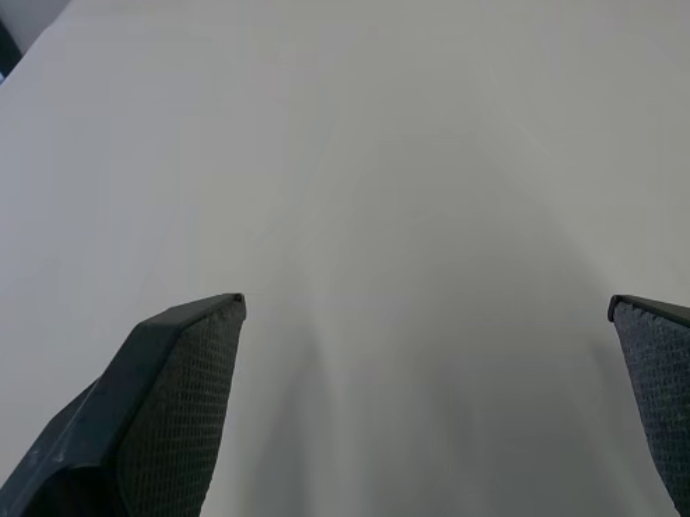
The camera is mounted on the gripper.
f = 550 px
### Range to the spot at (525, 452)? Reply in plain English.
10.9 cm, roughly.

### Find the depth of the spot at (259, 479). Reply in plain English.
The depth is 11.6 cm.

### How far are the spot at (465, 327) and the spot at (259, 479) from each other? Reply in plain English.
Around 5.9 cm.

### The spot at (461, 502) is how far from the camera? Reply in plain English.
That's 10.7 cm.

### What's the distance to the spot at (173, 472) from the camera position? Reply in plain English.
7.1 cm, roughly.

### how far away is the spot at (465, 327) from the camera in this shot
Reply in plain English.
Around 13.4 cm.

